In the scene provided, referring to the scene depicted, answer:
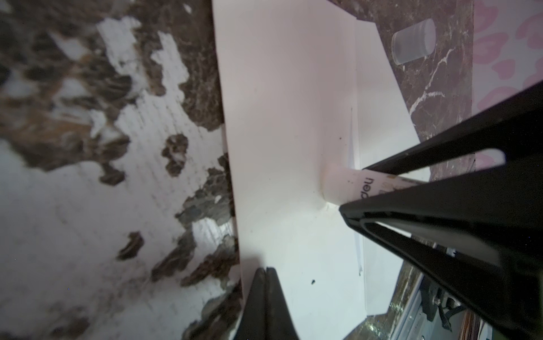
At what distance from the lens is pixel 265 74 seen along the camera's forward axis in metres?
0.090

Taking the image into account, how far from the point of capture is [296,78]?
10.1 cm

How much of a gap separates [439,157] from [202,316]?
12.4cm

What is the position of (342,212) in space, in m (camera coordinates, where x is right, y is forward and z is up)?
(0.045, 0.109, -0.023)

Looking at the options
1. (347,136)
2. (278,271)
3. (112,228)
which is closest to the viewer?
(112,228)

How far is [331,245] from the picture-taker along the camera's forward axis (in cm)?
13.1

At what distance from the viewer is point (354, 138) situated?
0.457ft

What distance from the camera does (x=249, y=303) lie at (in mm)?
70

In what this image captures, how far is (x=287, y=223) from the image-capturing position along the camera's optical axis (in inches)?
4.15

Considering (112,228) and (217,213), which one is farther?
(217,213)

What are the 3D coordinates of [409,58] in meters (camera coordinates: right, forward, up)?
(0.127, 0.166, 0.090)

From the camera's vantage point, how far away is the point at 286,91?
0.098 metres

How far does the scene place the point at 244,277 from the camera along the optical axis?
0.092 meters

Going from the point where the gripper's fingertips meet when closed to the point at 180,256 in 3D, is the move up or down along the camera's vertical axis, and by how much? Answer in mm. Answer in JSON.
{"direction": "up", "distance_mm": 19}

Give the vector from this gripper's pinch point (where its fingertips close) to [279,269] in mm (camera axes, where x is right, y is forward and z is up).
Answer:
(9, 10, -1)

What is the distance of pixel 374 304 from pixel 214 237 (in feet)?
0.604

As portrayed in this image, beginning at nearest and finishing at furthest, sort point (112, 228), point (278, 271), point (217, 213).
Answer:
point (112, 228), point (217, 213), point (278, 271)

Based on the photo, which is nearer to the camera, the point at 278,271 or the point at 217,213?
the point at 217,213

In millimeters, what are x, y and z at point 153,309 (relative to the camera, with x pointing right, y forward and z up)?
(-41, 70, -48)

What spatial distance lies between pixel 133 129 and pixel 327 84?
0.105 meters

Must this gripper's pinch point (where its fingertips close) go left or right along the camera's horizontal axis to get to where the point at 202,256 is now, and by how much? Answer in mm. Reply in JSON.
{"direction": "left", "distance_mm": 25}

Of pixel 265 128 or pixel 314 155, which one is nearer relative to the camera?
pixel 265 128

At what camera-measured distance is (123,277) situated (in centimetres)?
6.4

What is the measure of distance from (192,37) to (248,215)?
0.072 metres

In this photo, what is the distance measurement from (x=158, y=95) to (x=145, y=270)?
0.058m

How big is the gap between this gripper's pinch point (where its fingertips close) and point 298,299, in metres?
0.039
